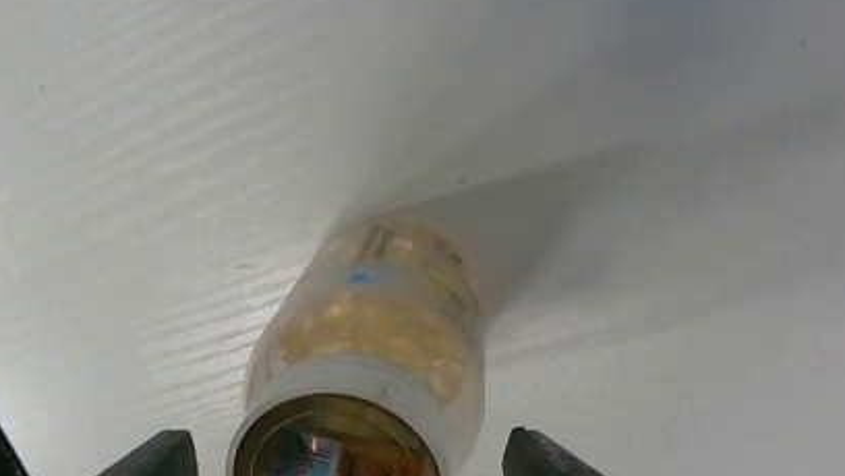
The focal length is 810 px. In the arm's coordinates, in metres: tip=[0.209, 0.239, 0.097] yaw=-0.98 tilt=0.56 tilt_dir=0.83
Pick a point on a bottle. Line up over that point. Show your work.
Bottle: pixel (361, 423)
Where the gripper would land: (348, 446)
Offset right in the image ≈ 0.004 m
Offset up in the image ≈ 0.010 m
Image right, in the arm's axes = (cos(yaw), sin(yaw)) = (cos(-0.98), sin(-0.98)) = (0.557, -0.830)
Image up, in the arm's axes = (-sin(yaw), cos(yaw)) = (0.830, 0.557)
Move = offset right * image right + offset up * image up = 0.004 * (0.557, -0.830) + 0.010 * (0.830, 0.557) = (0.011, 0.002) m
New position = tip + move = (0.209, 0.239) + (0.011, 0.002) = (0.220, 0.241) m
Length of the move = sqrt(0.011^2 + 0.002^2) = 0.011 m
Already lined up (within 0.02 m)? 0.011 < 0.02, so yes
